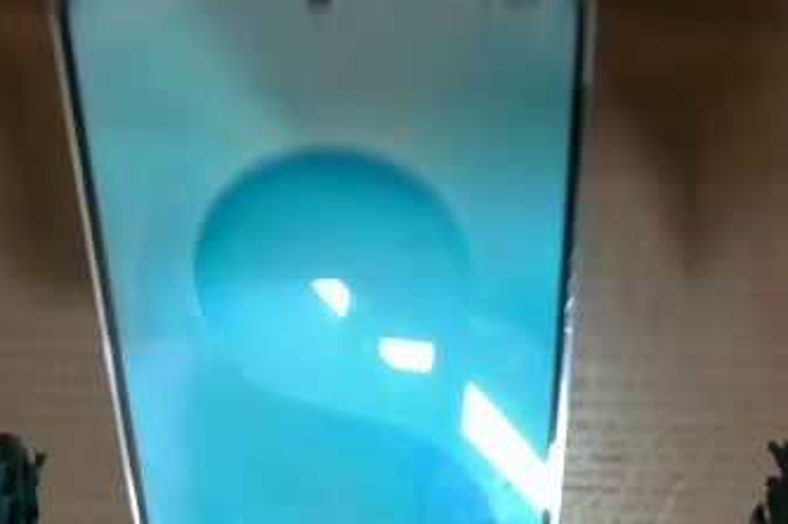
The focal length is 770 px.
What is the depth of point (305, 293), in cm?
11.1
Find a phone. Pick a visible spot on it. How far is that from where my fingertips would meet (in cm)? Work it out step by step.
Where the fingertips would meet: at (393, 485), depth: about 9.5 cm
Phone: at (324, 83), depth: about 10.1 cm
Ahead = object depth - fingertip depth = 10.1 - 9.5 = 0.6 cm
Right of the fingertips: about -0.9 cm
Down from the fingertips: about -5.1 cm
Total distance = sqrt(ahead^2 + right^2 + down^2) = sqrt(0.6^2 + (-0.9)^2 + (-5.1)^2) = 5.2 cm
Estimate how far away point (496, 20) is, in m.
0.098
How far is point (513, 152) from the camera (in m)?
0.104
